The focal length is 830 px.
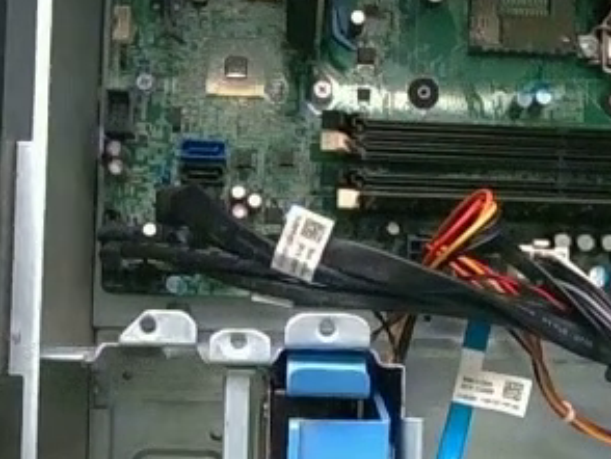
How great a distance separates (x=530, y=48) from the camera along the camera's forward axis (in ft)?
1.058

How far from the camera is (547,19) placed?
1.066 ft

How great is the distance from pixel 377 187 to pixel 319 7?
0.233 ft

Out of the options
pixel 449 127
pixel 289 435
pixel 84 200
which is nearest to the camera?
pixel 289 435

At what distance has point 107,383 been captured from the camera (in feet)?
1.037

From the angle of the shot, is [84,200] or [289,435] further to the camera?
[84,200]

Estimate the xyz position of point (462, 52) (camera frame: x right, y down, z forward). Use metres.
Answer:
(0.060, -0.067, 0.324)

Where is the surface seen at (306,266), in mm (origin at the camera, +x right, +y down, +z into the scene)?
(0, 11, 240)

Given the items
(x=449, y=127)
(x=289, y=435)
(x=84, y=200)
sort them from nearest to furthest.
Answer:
(x=289, y=435), (x=84, y=200), (x=449, y=127)

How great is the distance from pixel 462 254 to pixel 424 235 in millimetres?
39

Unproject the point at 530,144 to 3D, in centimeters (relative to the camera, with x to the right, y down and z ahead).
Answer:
(8.4, -3.1, 31.3)

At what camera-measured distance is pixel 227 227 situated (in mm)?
249

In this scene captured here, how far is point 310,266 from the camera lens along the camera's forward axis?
9.41 inches

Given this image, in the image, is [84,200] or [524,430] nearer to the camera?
[84,200]

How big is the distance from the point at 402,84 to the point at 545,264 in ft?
0.297

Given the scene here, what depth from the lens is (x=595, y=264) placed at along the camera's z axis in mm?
311

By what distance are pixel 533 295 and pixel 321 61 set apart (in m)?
0.123

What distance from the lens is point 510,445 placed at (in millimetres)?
320

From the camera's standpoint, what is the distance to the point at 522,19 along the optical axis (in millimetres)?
325

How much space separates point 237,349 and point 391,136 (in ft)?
0.529

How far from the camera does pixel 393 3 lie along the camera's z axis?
1.068ft

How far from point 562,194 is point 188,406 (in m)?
0.163

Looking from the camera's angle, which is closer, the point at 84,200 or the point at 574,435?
the point at 84,200
